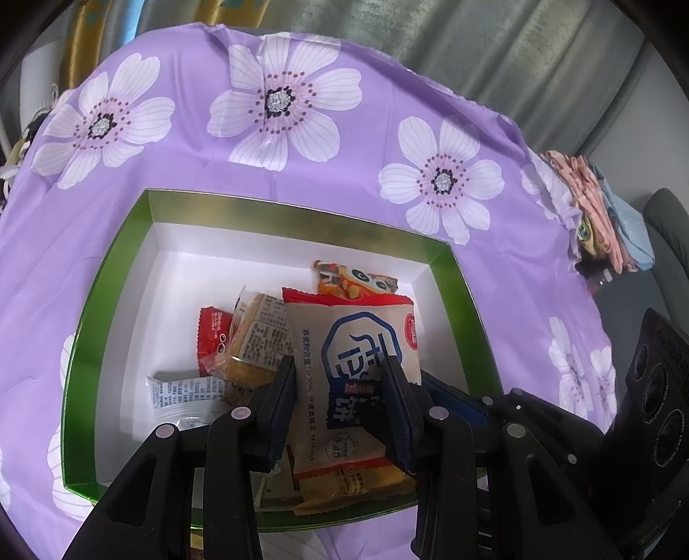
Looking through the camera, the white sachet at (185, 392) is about 0.11 m away.
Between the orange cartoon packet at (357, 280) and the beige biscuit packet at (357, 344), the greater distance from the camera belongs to the orange cartoon packet.
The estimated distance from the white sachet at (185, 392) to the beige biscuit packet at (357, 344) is 0.09 m.
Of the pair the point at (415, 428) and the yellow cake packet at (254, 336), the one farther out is the yellow cake packet at (254, 336).
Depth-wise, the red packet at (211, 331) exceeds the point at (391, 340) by 0.04 m.
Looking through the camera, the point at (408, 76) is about 0.28 m away.
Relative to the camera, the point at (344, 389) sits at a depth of 0.11 m.
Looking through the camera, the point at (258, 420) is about 0.07 m away.
